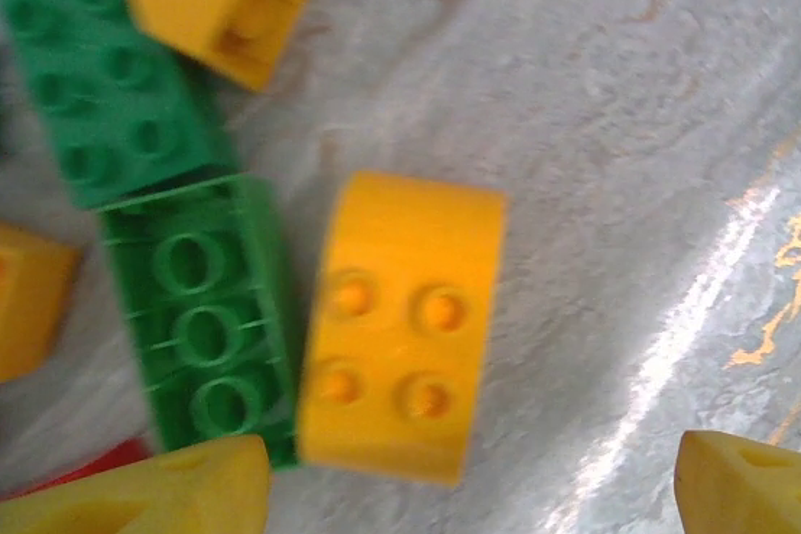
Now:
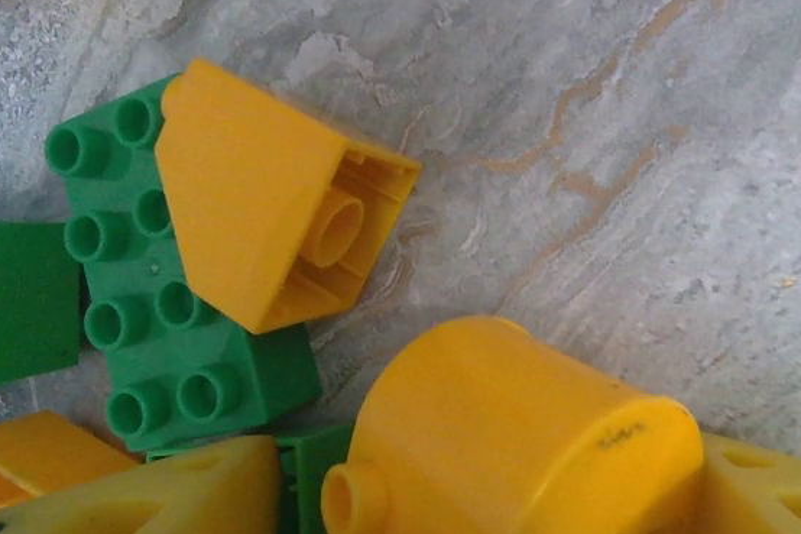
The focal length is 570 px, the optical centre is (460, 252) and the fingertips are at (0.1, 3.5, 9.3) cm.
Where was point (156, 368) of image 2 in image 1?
[100, 125]
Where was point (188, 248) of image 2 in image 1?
out of view
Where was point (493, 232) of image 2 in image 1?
[373, 28]
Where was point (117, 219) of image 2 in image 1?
[53, 2]
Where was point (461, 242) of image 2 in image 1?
[349, 37]
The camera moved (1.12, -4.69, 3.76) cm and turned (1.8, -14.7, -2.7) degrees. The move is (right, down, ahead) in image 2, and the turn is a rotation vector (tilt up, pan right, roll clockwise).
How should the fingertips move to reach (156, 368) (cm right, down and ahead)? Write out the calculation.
Same point in image 1: (100, 125)
Lens distortion: small
With the camera's turn undone = (100, 125) rotated by (-1.8, 14.7, 2.7) degrees = (286, 145)
Parallax in y = 145 − 368 = -223 px
Pixels from centre = 145 − 252 = -107 px
Depth = (focal length × move down − pixels from centre × move ahead) ÷ parallax = (570 × (-4.69) − (-107) × 3.76) ÷ (-223) = (-2673.3 − (-402.32)) ÷ (-223) = -2270.98 ÷ (-223) = 10.2 cm
Right of the camera = (x − centre x) × depth ÷ focal length = (156 − 460) × 10.2 ÷ 570 = -5.4 cm
Down from the camera = (y − centre y) × depth ÷ focal length = (368 − 252) × 10.2 ÷ 570 = 2.1 cm
Offset = (right, down, depth) − fingertips = (-5.4, 2.1, 10.2) − (0.1, 3.5, 9.3) = (-5.5, -1.4, 0.9) cm
Between the fingers? no
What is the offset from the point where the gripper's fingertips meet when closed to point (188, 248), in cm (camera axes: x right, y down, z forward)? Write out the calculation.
Same point in image 1: out of view, so can't triangulate
Estimated depth ≈ 8.4 cm
Right of the camera = (x − centre x) × depth ÷ focal length = (188 − 460) × 8.4 ÷ 570 = -4.0 cm
Down from the camera = (y − centre y) × depth ÷ focal length = (248 − 252) × 8.4 ÷ 570 = -0.1 cm
Offset = (right, down, depth) − fingertips = (-4.0, -0.1, 8.4) − (0.1, 3.5, 9.3) = (-4.1, -3.6, -0.9) cm
Between the fingers? no
